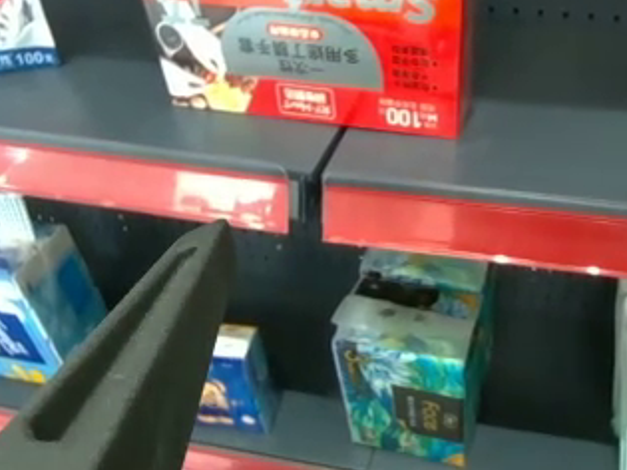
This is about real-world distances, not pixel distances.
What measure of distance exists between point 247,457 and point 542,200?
0.454 meters

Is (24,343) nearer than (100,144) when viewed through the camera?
No

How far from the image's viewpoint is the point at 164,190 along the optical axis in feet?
1.620

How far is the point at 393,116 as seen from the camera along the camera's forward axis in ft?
1.599

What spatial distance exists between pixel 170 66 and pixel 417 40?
19.2cm

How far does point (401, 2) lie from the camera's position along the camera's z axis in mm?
435

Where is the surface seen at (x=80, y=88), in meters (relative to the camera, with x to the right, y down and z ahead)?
(-0.181, -0.116, 0.578)

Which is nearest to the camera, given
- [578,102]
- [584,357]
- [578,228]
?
[578,228]

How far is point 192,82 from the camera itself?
0.530 meters

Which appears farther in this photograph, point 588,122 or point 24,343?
point 24,343

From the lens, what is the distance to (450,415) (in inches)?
24.73

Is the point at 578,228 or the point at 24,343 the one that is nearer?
the point at 578,228

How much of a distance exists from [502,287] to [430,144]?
375 millimetres

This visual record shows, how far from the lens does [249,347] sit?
2.234 feet

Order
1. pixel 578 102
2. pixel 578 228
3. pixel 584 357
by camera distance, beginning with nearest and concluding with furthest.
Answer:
pixel 578 228
pixel 578 102
pixel 584 357

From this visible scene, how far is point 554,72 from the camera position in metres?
0.548

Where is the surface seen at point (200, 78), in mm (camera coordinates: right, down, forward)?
(-81, -116, 526)

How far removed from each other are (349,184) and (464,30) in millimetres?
130

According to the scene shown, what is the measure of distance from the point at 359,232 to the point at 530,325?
1.434 ft

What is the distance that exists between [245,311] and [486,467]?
37.1 centimetres

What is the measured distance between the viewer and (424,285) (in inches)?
25.17

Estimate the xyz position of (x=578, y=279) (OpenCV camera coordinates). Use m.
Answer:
(0.322, 0.054, 0.758)

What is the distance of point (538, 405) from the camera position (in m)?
0.733
